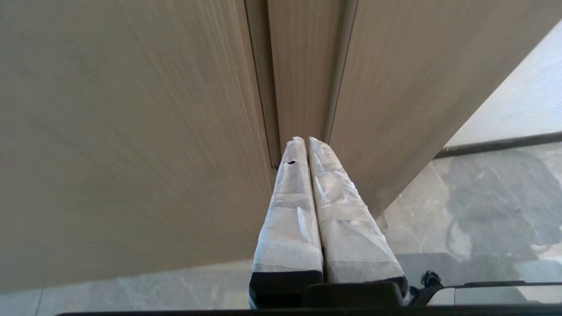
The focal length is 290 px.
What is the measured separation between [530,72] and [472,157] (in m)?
0.317

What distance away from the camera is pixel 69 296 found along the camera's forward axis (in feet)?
2.279

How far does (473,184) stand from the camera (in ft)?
2.552

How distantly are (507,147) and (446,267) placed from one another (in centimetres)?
42.3

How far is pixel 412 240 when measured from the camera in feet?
2.347

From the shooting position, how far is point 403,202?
0.761 metres

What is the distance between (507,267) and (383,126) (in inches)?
24.06

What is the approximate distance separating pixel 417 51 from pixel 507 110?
23.09 inches

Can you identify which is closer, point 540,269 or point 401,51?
point 401,51

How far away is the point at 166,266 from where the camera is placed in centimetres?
66.1

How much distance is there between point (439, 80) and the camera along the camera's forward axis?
11.16 inches

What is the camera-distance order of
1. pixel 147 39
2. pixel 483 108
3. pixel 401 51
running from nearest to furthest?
pixel 147 39 → pixel 401 51 → pixel 483 108

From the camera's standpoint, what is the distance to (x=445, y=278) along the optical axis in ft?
2.215

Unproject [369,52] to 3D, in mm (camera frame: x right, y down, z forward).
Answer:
(75, -93, 240)

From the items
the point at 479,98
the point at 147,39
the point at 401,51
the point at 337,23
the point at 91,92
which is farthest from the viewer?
the point at 479,98

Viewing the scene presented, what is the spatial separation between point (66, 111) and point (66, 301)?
72.5 centimetres

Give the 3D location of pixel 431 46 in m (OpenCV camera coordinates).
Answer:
(0.129, -0.100, 0.243)

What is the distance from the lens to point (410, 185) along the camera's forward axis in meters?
0.786

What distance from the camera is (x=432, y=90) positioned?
0.296 metres

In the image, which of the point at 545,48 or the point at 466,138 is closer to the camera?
the point at 545,48

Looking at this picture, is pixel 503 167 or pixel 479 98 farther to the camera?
pixel 503 167

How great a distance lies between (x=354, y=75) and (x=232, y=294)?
0.597 m

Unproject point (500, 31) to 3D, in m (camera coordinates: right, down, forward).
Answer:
(0.184, -0.110, 0.238)
